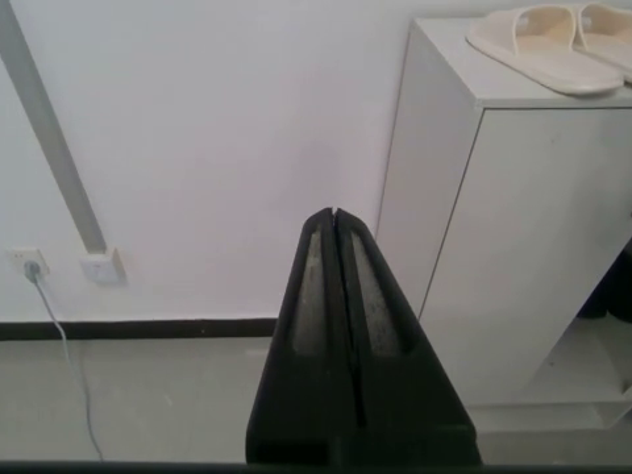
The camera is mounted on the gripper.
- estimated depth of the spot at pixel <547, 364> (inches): 30.1
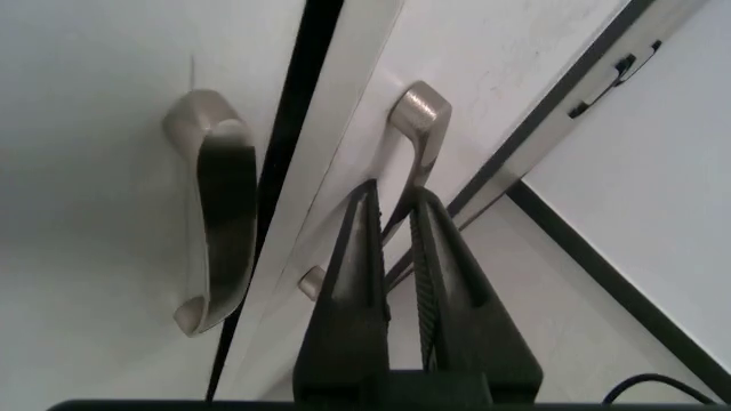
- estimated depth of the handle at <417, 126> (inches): 4.1
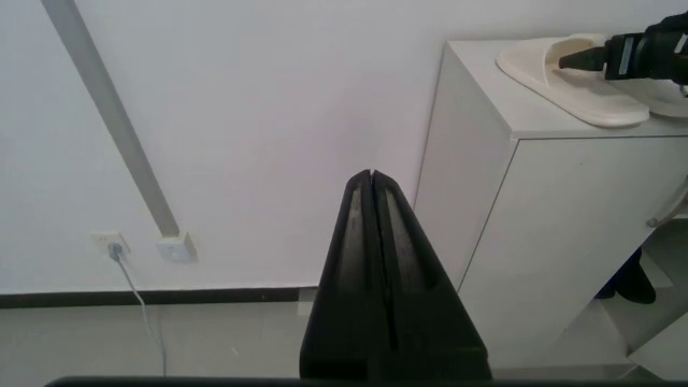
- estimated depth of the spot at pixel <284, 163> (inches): 22.8
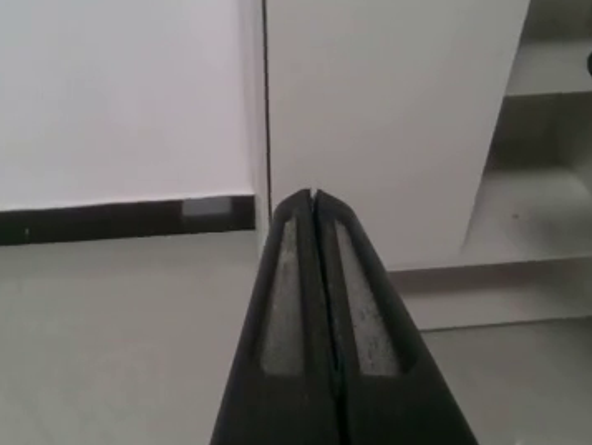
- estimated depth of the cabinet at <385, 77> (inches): 17.1
